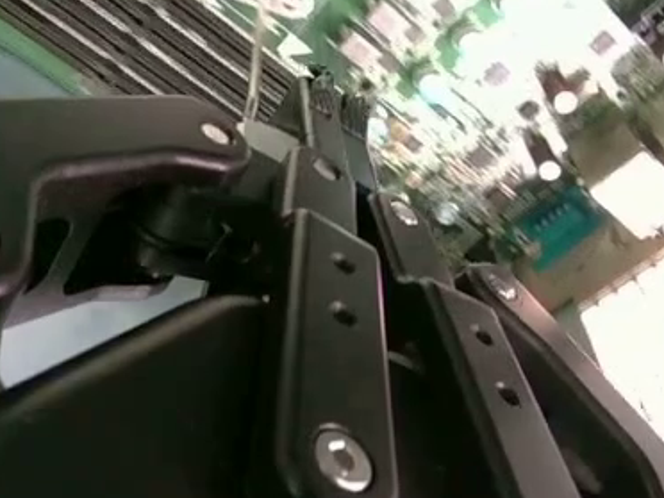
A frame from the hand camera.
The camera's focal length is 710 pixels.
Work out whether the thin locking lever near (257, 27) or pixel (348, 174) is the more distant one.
the thin locking lever near (257, 27)
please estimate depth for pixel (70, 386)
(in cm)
6.9 centimetres
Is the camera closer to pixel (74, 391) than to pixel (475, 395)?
yes
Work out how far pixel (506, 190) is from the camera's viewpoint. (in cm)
23.3 centimetres
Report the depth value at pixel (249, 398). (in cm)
8.1 centimetres
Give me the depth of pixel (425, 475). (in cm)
8.7 centimetres
